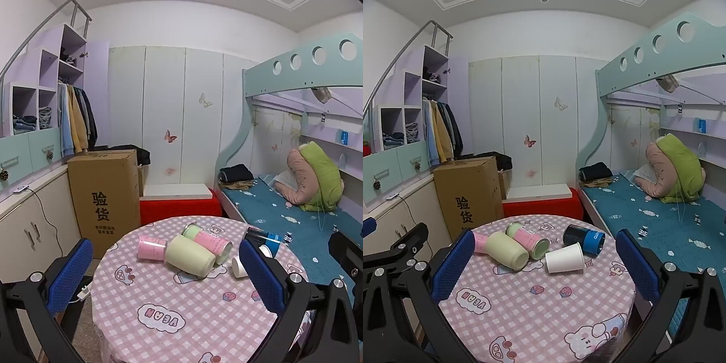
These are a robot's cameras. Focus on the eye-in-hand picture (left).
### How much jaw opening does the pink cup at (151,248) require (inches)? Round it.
3 inches

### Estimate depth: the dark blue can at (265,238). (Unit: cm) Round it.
43 centimeters

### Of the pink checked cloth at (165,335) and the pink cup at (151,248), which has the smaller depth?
the pink checked cloth

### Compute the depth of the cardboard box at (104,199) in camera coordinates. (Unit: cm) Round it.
116 centimeters

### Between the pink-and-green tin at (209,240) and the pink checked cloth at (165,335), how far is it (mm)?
254 millimeters

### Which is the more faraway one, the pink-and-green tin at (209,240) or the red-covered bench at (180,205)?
the red-covered bench

